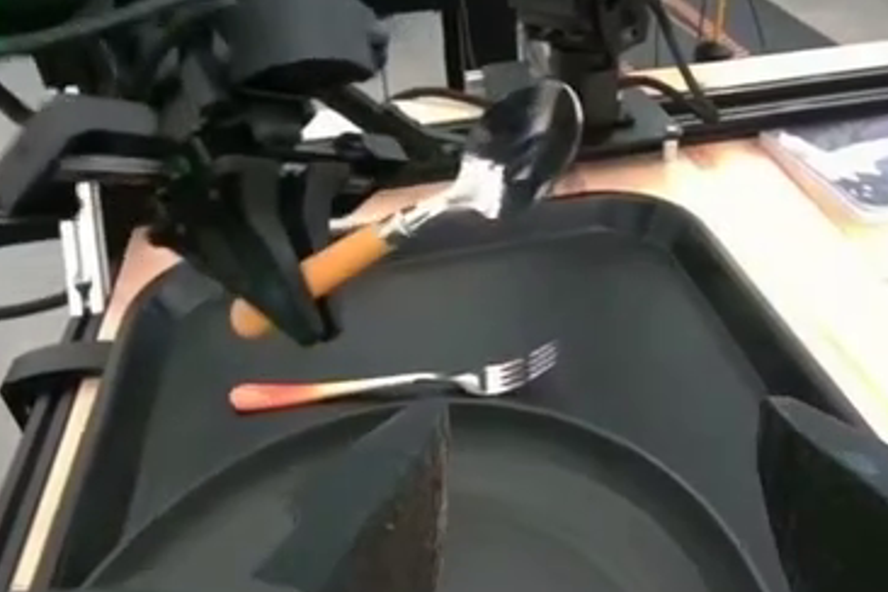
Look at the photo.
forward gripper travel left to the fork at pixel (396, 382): 28.0 cm
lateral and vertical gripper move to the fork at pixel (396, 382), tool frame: left by 8.7 cm, down by 13.6 cm
